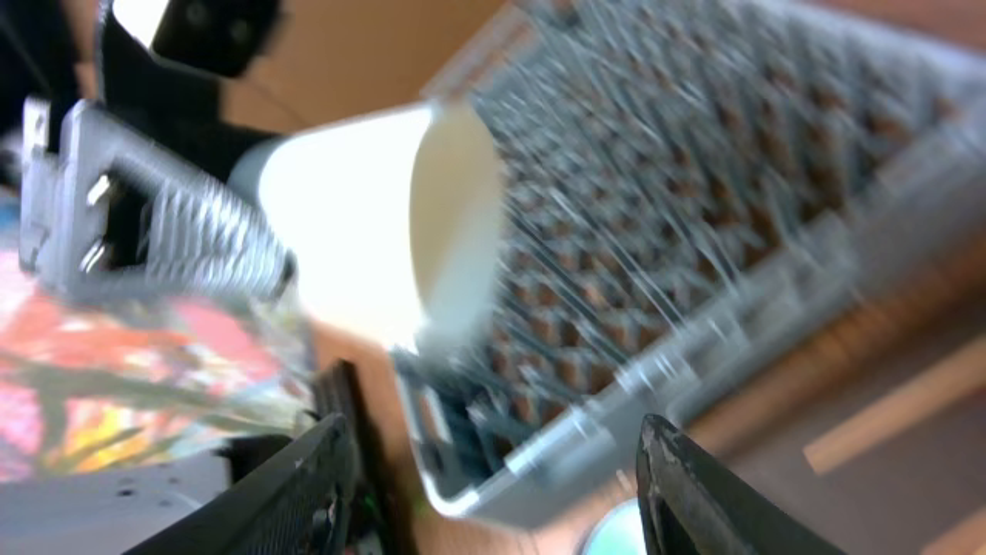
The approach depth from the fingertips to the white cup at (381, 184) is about 2 in.
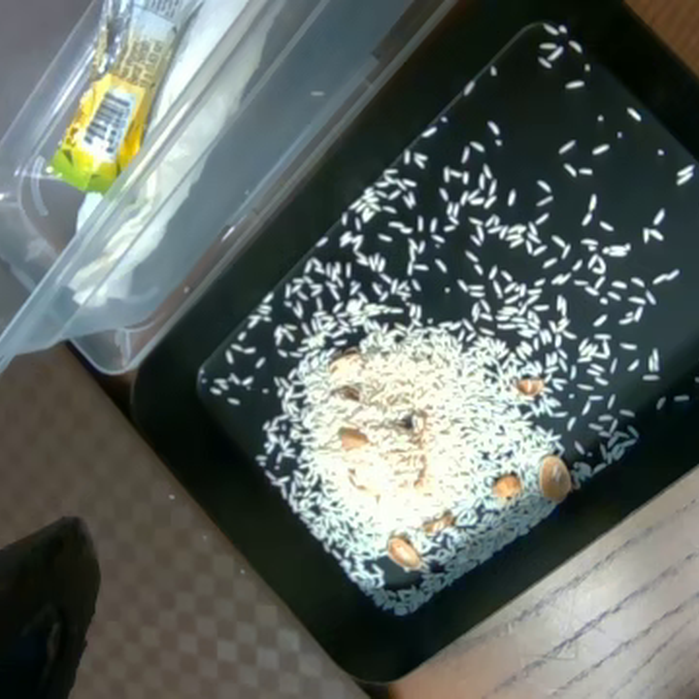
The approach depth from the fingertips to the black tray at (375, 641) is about 6 in.
